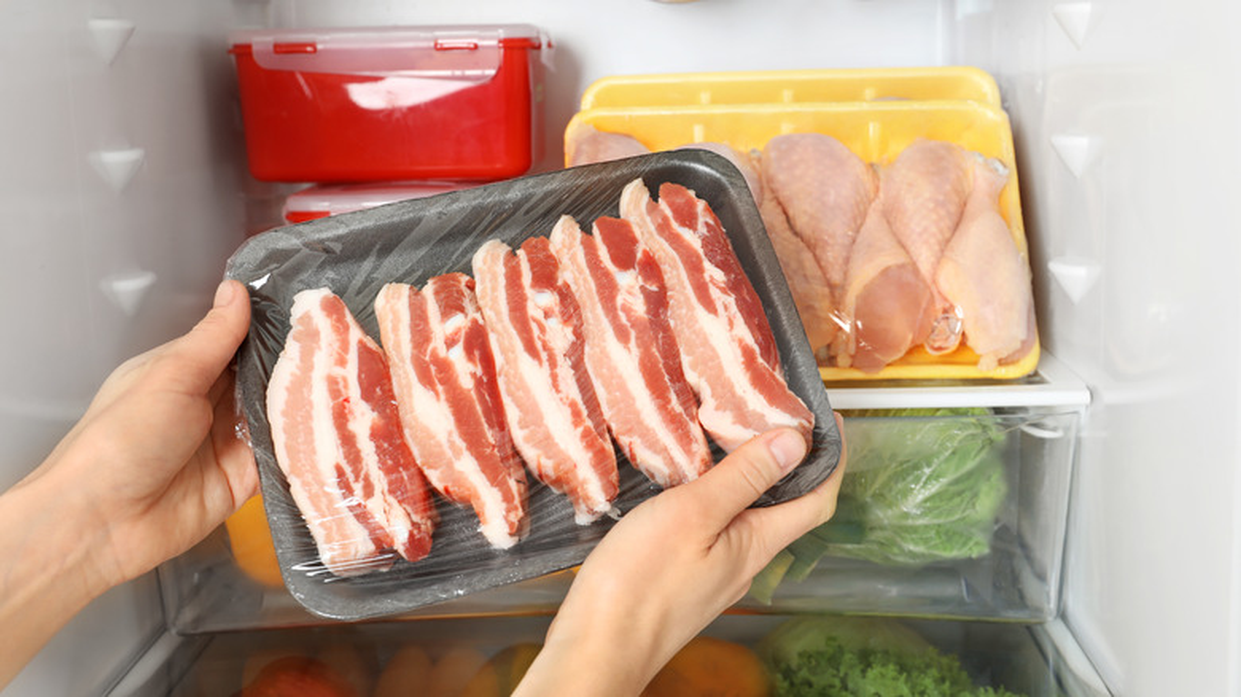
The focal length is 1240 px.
I wonder which is bigger, the streaky bacon slice at <344, 441> or the yellow foam tray at <871, 145>.
The yellow foam tray

To pick up the meat package at <524, 362>, how wide is it across, in inches?
6.6 inches

how wide would u say the yellow foam tray at <871, 145> is
(in inches)
6.1 inches

What's the 3D distance the red plastic container at <392, 101> to the yellow foam tray at <871, 145>, in inches?
10.8 inches

From the image, estimate how long the meat package at <524, 362> really is. (in inches)
9.5 inches

